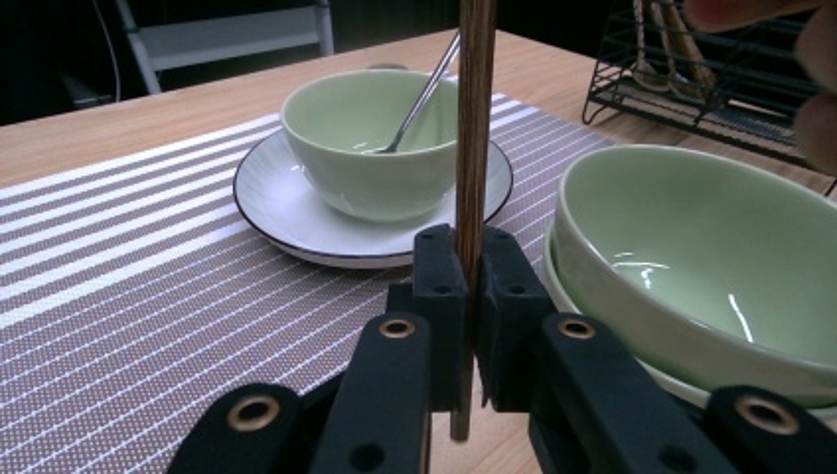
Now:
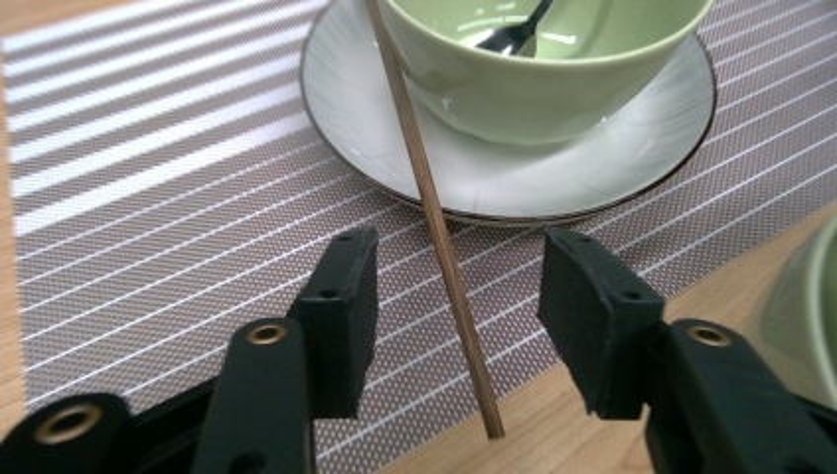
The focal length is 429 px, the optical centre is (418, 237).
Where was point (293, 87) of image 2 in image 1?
[233, 205]
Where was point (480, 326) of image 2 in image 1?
hidden
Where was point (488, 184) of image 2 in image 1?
[378, 248]
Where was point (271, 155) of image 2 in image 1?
[217, 250]
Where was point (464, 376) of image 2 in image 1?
hidden
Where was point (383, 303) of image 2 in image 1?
[309, 333]
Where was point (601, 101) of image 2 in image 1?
[433, 181]
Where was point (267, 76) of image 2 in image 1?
[211, 201]
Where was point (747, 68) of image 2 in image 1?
[544, 167]
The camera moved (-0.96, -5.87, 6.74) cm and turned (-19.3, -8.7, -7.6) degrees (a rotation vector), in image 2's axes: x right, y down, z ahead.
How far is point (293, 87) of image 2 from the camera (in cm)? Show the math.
In image 1: (233, 205)
Lens distortion: small
Without the rotation = (233, 205) rotated by (19.3, 8.7, 7.6) degrees = (309, 34)
Disparity in y = 34 - 87 = -53 px
Pixels from centre = 34 - 237 = -203 px
Depth = (focal length * move down - pixels from centre * move ahead) / disparity = (429 * (-5.87) - (-203) * 6.74) / (-53) = (-2518.23 - (-1368.22)) / (-53) = -1150.01 / (-53) = 21.7 cm
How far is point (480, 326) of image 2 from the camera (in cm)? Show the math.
In image 1: hidden, so can't triangulate
Estimated depth ≈ 16.1 cm
